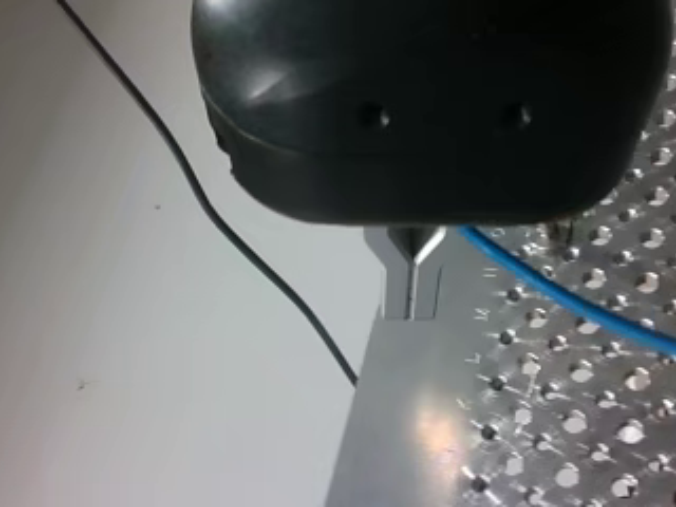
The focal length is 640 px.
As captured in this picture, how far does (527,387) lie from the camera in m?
0.25

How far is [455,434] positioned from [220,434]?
785 mm

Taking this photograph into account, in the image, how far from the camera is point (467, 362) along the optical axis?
266 millimetres

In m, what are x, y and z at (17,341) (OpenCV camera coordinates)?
(-0.611, 0.168, 1.252)

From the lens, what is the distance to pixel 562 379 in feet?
0.81

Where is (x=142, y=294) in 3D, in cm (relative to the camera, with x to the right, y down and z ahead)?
(-35.1, 7.5, 116.9)

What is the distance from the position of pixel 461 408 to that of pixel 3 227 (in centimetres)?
142.5

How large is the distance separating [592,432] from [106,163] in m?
1.31

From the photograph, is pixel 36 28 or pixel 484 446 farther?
pixel 36 28

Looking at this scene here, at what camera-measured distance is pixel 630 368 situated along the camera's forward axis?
0.24 metres

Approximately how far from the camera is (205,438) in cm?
98.8

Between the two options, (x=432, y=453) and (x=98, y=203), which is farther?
(x=98, y=203)

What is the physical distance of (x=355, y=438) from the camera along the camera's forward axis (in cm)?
27.1

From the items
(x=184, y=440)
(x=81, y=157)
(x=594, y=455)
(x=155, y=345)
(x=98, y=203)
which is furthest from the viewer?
(x=81, y=157)

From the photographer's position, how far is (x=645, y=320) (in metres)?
0.24

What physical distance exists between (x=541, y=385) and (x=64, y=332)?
1.13 meters

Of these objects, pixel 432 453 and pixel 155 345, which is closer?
pixel 432 453

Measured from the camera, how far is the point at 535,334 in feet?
0.85

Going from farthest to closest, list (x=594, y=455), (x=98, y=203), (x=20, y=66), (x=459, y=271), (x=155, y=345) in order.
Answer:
(x=20, y=66) > (x=98, y=203) > (x=155, y=345) > (x=459, y=271) > (x=594, y=455)

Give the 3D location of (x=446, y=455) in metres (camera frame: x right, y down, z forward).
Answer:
(0.043, 0.080, 0.252)

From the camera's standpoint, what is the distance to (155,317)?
3.710 ft

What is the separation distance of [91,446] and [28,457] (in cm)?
13.8

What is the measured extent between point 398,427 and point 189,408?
32.17 inches
